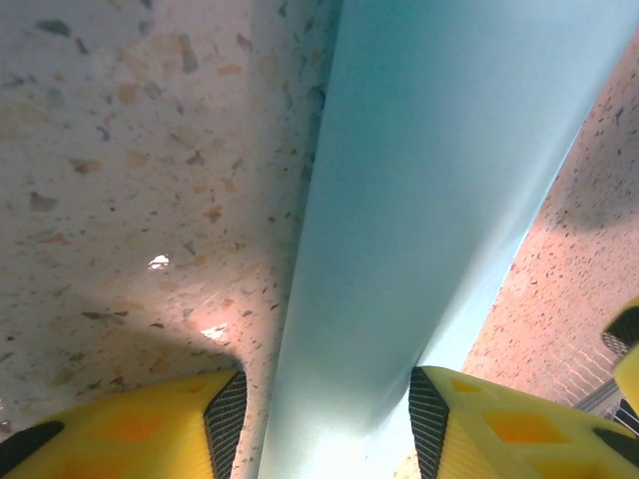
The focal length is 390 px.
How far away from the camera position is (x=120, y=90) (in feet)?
0.161

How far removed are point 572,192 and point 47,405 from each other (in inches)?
6.14

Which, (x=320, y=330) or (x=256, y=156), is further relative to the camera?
(x=320, y=330)

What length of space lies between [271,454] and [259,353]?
43mm

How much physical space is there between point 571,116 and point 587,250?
0.092 meters

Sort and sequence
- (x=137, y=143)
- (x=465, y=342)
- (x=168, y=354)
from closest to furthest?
(x=137, y=143) < (x=168, y=354) < (x=465, y=342)

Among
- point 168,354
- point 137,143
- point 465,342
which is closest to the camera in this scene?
point 137,143

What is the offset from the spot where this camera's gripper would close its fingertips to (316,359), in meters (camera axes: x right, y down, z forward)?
(-0.002, -0.006, -0.003)

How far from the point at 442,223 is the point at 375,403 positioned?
0.053 metres

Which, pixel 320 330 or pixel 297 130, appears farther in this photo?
pixel 320 330

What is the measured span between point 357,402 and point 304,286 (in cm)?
3.9

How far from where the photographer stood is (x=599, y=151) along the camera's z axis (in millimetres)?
127

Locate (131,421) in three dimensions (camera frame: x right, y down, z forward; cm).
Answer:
(-3.1, 3.0, 6.4)

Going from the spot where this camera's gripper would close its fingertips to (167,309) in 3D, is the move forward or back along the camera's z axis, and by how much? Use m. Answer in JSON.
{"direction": "back", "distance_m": 0.022}

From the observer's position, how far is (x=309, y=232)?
7.6cm

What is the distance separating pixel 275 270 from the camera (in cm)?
7.9

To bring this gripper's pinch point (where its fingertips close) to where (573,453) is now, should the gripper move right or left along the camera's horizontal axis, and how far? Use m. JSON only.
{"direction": "right", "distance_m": 0.035}

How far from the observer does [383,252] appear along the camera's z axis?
3.05 inches

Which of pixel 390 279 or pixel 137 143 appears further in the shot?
pixel 390 279

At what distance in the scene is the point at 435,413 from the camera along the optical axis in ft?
0.244

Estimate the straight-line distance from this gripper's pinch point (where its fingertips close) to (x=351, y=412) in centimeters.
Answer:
1.6

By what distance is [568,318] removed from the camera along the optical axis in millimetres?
213

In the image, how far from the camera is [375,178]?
2.72 inches

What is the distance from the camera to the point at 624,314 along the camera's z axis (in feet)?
0.367

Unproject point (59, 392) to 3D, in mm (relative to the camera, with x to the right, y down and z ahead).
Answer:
(-46, 27, 68)

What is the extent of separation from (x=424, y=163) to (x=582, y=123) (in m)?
0.073

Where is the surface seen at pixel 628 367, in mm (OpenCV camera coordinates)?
(80, 33, 100)
